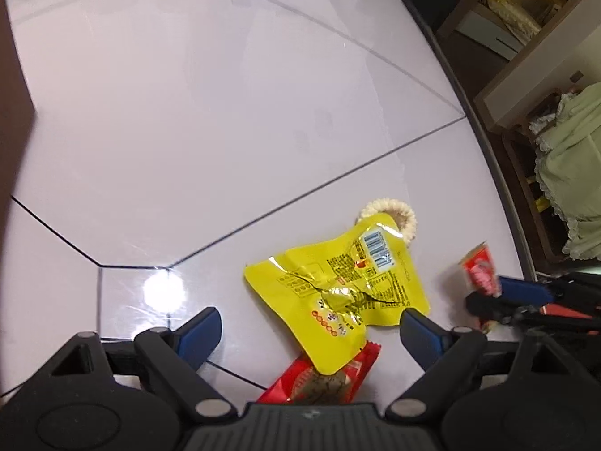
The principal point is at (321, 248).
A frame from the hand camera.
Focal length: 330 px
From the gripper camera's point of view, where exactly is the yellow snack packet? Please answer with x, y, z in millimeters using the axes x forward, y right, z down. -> (201, 11, 35)
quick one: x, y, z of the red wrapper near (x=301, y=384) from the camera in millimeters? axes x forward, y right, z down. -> (174, -6, 86)
